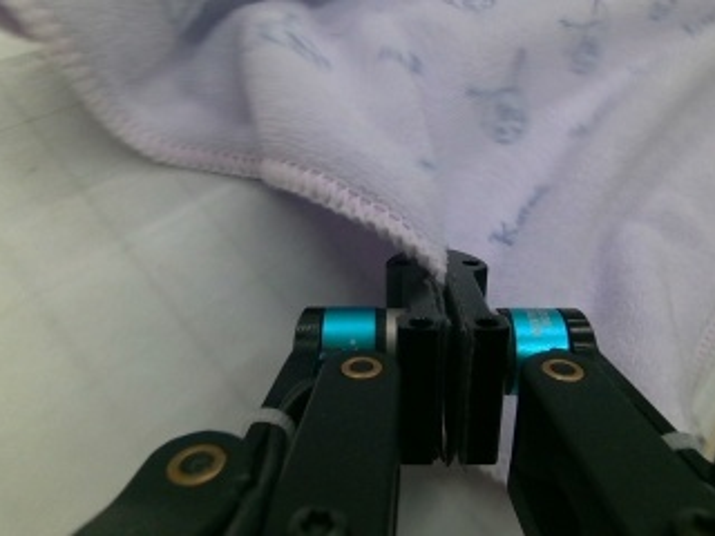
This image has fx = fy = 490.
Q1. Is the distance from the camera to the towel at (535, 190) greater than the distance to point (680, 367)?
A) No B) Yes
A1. B) Yes

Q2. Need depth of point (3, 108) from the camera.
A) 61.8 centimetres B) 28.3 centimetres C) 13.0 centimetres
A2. C) 13.0 centimetres

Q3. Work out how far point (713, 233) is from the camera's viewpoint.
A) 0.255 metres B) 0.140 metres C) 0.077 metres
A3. B) 0.140 metres

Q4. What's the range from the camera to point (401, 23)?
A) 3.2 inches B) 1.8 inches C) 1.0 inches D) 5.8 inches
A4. D) 5.8 inches

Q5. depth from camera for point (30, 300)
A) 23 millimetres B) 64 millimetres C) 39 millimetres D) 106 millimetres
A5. D) 106 millimetres

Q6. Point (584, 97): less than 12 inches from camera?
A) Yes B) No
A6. A) Yes

